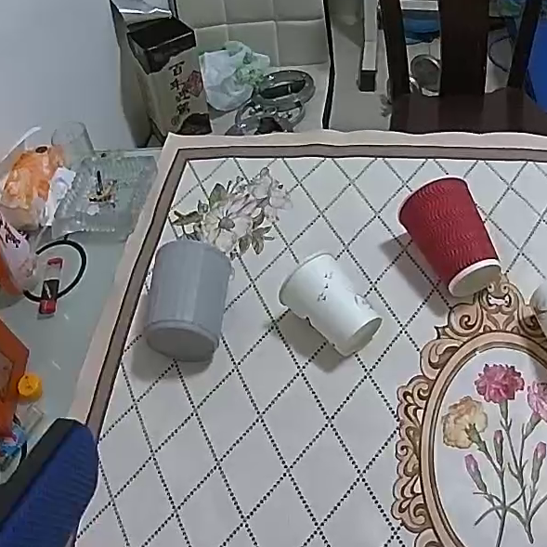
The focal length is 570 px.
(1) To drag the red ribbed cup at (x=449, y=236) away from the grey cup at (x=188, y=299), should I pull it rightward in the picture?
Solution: Yes.
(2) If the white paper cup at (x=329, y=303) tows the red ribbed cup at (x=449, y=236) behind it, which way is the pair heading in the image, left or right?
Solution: Left.
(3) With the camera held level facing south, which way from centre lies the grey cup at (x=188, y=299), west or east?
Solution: East.
